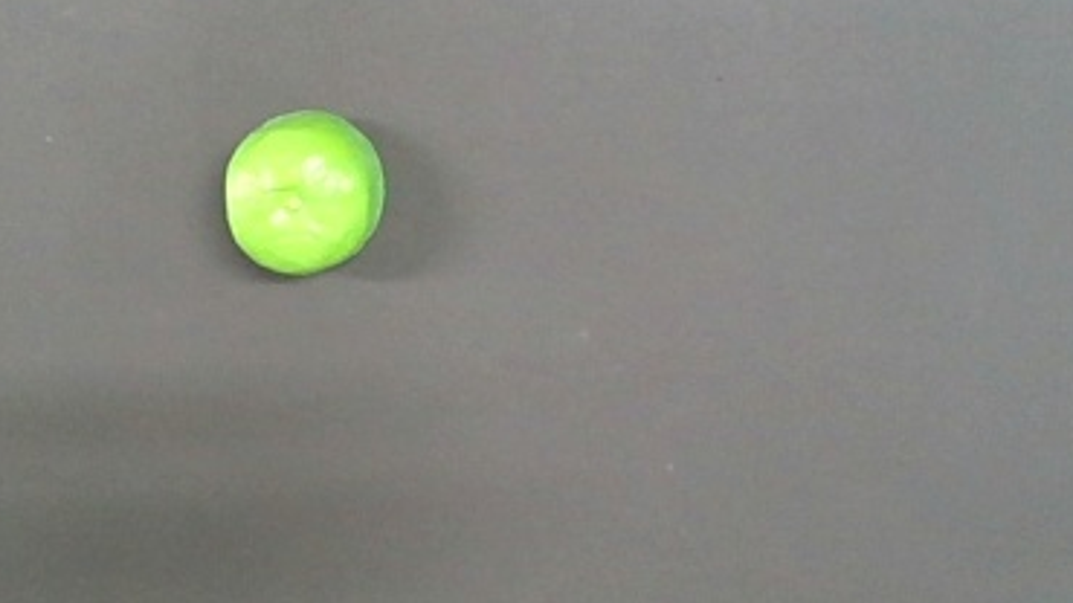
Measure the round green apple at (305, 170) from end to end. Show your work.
Physical size ~ 7.5 cm
Opposite edges: (305, 111), (305, 273)
Size in pixels = 273 - 111 = 162 px
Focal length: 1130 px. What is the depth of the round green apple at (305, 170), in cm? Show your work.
Depth = focal length * physical size / size in pixels = 1130 * 7.5 / 162 = 52.3 cm
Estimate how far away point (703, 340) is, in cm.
58.5
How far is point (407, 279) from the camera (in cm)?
58.1
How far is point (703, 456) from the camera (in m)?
0.60
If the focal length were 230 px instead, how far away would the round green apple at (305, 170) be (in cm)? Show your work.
Depth = focal length * physical size / size in pixels = 230 * 7.5 / 162 = 10.6 cm
